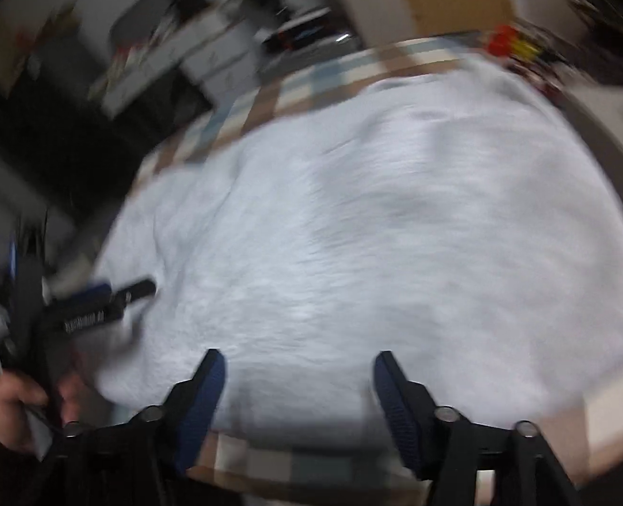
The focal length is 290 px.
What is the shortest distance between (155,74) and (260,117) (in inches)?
47.73

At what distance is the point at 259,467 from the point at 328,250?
0.160 m

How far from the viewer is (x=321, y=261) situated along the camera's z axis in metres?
0.155

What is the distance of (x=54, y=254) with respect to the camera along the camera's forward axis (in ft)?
6.397

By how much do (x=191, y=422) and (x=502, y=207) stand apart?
15.9 cm

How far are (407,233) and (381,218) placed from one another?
0.053 ft

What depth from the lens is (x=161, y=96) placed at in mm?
1420

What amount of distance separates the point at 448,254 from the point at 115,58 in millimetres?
1830

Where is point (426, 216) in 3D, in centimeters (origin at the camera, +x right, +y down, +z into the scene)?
(5.8, -1.9, 14.0)

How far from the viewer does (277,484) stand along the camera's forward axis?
0.506ft

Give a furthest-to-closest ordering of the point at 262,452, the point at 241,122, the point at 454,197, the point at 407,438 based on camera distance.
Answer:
the point at 241,122
the point at 262,452
the point at 454,197
the point at 407,438

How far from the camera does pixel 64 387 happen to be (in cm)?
12.1

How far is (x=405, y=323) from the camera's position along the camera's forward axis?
0.123 m

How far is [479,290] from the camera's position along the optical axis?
0.116 m

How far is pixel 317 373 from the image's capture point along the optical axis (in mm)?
126

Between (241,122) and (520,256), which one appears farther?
(241,122)

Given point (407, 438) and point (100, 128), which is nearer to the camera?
point (407, 438)

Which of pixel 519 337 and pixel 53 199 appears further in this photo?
pixel 53 199

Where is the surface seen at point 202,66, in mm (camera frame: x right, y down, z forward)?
(-529, -951, 1188)

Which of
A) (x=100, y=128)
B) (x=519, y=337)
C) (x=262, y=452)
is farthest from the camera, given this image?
(x=100, y=128)

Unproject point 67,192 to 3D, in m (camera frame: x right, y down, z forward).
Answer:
(-1.803, -0.502, 1.593)

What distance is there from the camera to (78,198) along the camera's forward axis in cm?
166.9

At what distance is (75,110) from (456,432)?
1950mm
